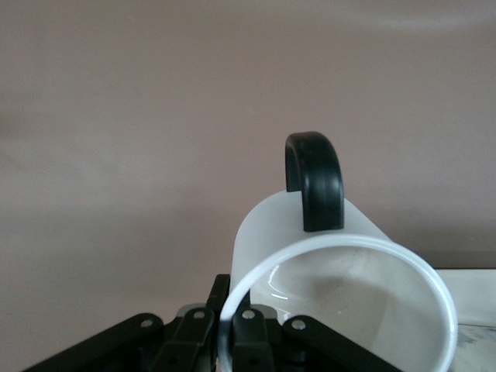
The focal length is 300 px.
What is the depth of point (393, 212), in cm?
40.1
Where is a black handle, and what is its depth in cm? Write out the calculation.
Position in the image: (312, 164)
Edge pixels: (309, 131), (318, 230)
Span in pixels = sqrt((318 - 309)^2 + (230 - 131)^2) = 99 px
Real span: about 4.2 cm
Depth = focal length * real span / span in pixels = 300 * 4.2 / 99 = 12.7 cm
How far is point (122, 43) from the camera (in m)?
0.412
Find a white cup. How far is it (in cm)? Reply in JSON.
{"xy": [349, 278], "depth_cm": 18.7}
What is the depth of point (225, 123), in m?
0.407
